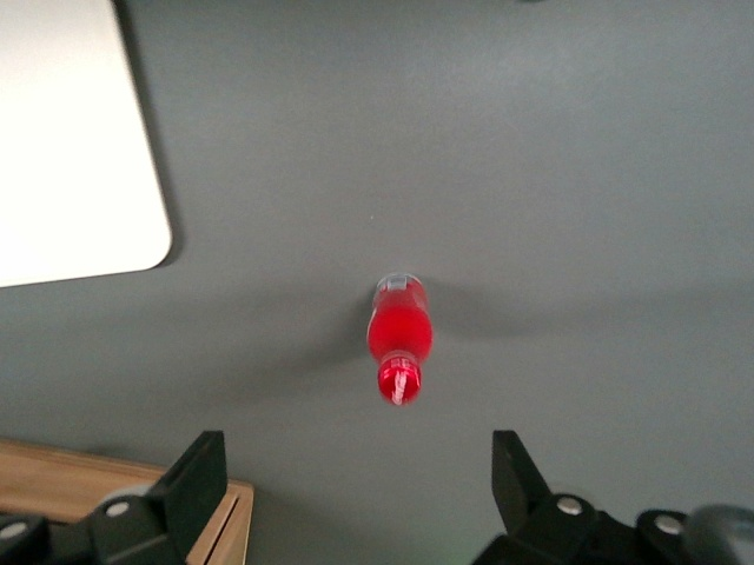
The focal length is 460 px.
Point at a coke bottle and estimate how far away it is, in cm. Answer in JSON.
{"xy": [398, 334], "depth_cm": 32.4}
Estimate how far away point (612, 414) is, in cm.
48.8
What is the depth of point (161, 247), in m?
0.437
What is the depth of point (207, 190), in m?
0.425
